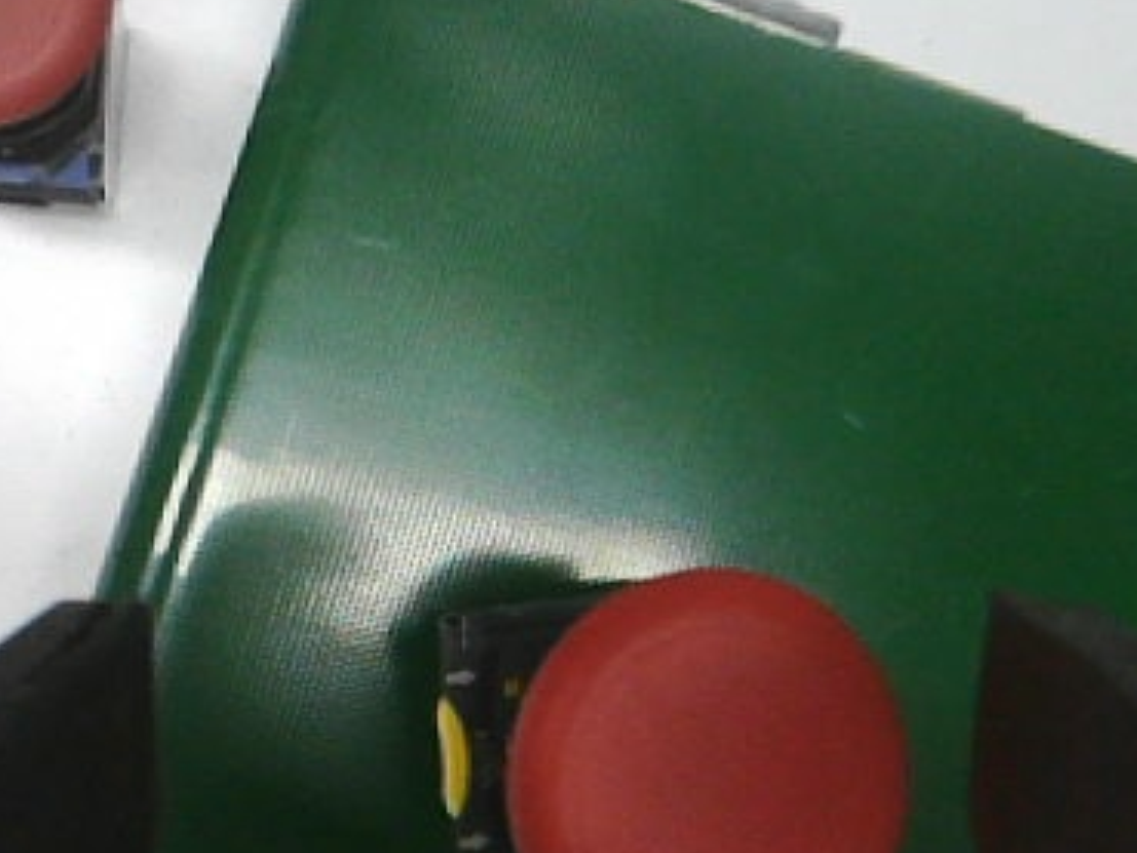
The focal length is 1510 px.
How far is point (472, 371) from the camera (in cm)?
21.5
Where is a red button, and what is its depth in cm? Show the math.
Position in the image: (707, 774)
Edges: (509, 782), (907, 782)
Apparent size = 907 - 509 = 398 px
Physical size ~ 3.7 cm
Depth = focal length * physical size / apparent size = 1510 * 3.7 / 398 = 14.0 cm
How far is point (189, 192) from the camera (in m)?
0.280
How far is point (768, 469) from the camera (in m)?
0.221
